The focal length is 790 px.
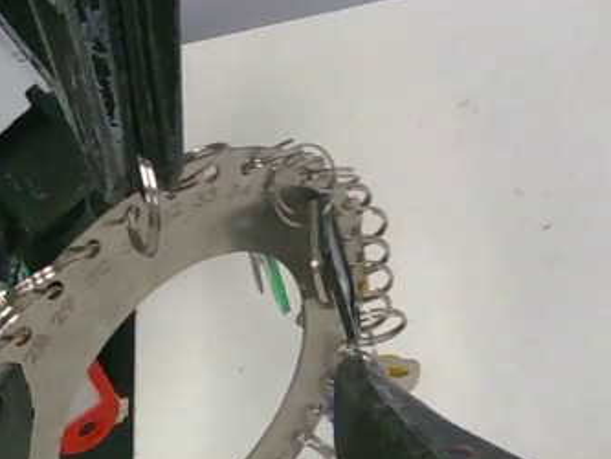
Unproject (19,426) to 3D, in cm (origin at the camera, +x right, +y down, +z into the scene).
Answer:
(-4.8, 3.3, 12.6)

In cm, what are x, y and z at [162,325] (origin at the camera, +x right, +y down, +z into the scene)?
(-9.5, 6.4, 51.2)

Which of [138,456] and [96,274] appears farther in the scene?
[138,456]

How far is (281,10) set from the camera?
799 millimetres

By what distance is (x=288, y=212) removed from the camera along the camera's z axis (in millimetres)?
175

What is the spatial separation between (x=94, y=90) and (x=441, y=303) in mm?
388

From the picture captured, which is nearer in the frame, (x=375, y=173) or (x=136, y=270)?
(x=136, y=270)

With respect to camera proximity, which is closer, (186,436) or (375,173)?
(186,436)

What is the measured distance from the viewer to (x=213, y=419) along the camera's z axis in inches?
18.11

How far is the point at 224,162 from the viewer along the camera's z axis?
0.162 m

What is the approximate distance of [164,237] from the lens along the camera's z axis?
0.157m

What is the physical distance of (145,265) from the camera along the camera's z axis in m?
0.157

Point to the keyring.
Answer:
(199, 221)

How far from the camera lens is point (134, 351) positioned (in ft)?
1.646

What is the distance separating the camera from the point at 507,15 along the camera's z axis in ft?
2.256

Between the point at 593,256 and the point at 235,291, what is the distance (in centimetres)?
22.1

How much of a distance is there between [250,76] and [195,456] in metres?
0.353

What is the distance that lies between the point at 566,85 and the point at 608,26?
0.077 metres
